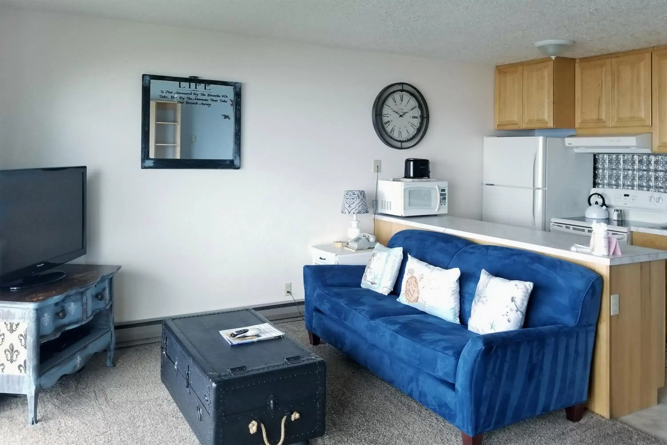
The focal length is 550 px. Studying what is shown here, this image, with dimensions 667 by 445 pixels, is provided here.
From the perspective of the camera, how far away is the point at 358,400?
122 inches

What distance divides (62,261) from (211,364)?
4.85 ft

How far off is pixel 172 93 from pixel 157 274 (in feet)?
4.46

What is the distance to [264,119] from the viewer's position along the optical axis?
14.6 ft

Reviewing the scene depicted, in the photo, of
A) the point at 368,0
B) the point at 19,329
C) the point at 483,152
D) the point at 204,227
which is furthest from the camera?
the point at 483,152

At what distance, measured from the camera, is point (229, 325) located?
10.2 feet

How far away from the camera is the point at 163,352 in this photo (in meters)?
3.13

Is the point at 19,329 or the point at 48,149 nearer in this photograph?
the point at 19,329

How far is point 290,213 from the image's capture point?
463 centimetres

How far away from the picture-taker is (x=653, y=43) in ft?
14.1

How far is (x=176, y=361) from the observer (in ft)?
9.39

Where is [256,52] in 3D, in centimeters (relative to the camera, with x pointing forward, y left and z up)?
(438, 61, 135)

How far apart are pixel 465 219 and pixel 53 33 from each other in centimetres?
338

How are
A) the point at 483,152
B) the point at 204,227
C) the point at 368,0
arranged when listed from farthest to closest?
the point at 483,152 → the point at 204,227 → the point at 368,0

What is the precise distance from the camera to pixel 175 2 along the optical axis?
3.46 metres

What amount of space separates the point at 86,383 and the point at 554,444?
2632 millimetres

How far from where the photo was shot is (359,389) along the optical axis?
326 cm

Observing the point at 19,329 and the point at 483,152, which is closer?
the point at 19,329

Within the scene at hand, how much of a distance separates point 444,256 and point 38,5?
311 cm

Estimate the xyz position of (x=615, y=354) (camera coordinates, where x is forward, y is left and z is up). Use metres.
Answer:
(2.87, -1.47, -0.69)

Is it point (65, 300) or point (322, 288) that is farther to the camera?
point (322, 288)

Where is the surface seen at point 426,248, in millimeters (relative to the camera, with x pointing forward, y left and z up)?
(3852, -649, -180)

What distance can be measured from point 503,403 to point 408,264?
1244 mm
